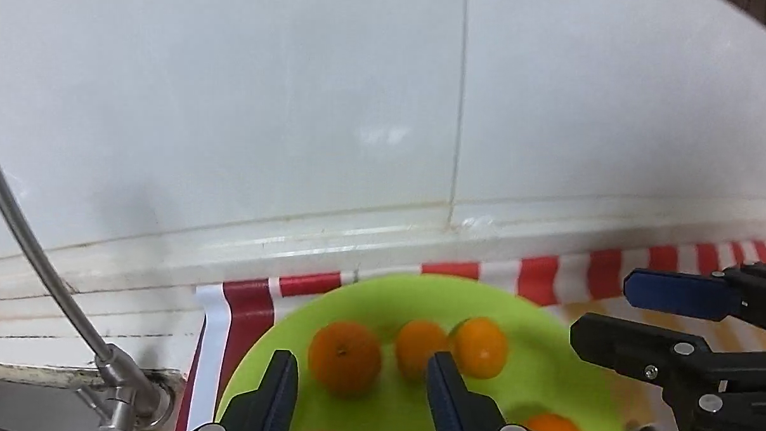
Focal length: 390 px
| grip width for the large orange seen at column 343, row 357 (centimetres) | 4 |
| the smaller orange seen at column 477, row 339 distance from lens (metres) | 0.20 |
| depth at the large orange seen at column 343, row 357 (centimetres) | 20 |
